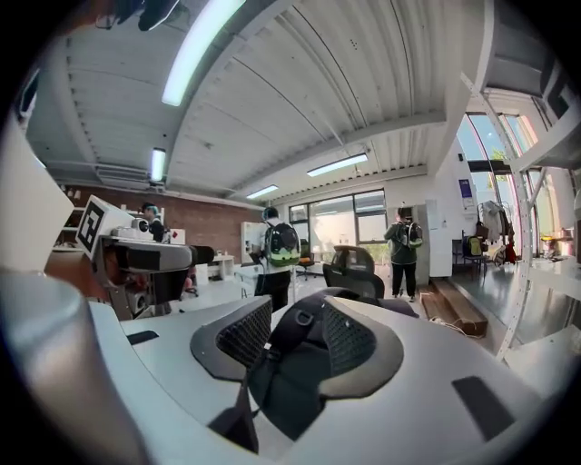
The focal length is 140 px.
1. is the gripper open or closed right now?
The gripper is open, with a gap between its two fingers.
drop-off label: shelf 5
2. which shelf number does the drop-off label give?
shelf 5
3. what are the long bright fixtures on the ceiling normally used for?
lighting the room
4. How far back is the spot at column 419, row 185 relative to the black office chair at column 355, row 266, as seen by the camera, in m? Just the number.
1.92
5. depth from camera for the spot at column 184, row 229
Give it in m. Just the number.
3.41
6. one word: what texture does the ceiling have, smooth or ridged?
Ridged
